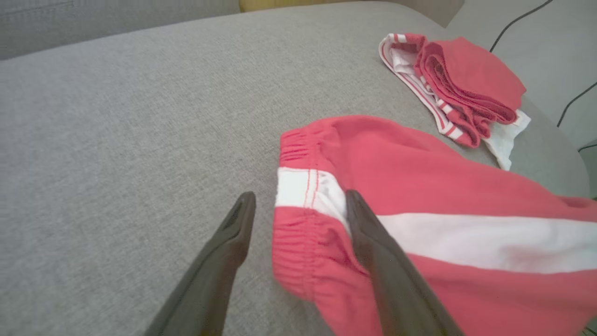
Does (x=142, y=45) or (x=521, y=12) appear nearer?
(x=142, y=45)

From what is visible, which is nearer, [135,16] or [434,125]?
[434,125]

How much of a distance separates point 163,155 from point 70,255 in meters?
0.066

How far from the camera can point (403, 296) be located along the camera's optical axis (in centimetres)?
6.1

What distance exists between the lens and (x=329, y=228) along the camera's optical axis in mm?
92

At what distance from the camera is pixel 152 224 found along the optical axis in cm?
11.6

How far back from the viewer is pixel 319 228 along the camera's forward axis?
3.66 inches

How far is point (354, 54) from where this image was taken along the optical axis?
0.823 ft

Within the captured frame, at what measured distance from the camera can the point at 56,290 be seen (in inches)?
3.67

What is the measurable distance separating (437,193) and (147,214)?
0.156 metres

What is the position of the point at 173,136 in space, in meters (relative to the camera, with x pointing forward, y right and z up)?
(0.144, -0.080, 0.026)

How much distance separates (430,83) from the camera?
0.229 metres

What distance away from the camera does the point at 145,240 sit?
0.112 metres

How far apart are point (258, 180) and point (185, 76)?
4.21 inches

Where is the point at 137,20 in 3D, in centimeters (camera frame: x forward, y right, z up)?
(30.2, -22.3, 21.9)

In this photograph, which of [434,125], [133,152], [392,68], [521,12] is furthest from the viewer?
[521,12]

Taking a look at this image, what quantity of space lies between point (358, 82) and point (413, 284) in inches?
8.03

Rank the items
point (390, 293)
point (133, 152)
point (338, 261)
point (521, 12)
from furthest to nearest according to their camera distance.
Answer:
point (521, 12) > point (133, 152) > point (338, 261) > point (390, 293)

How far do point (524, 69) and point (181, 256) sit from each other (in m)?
0.887

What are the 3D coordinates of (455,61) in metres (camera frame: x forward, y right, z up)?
(0.230, 0.163, 0.121)

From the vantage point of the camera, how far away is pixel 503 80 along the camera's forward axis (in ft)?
0.852

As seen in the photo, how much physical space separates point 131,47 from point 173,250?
0.179 meters

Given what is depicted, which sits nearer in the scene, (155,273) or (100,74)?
(155,273)
